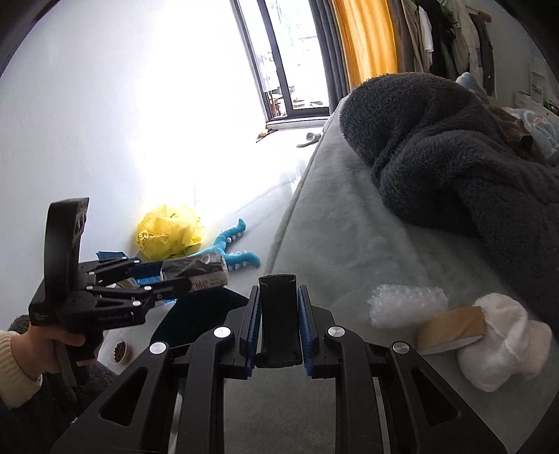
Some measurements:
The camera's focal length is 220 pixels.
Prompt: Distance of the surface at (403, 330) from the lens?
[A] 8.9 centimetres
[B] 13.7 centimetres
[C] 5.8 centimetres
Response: B

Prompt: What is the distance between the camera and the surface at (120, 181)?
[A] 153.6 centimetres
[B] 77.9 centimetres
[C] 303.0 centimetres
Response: B

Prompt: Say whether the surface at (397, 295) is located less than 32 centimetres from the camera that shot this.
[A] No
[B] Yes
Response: B

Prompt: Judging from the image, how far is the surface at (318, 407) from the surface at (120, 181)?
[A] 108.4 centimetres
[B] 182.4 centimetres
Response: A

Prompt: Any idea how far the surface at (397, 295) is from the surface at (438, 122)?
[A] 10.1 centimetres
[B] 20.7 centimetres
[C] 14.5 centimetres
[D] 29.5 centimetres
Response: B

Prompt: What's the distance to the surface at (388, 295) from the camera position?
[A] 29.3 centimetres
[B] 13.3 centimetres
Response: B

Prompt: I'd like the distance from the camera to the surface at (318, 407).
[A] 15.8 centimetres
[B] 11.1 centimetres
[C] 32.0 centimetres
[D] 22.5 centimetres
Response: B

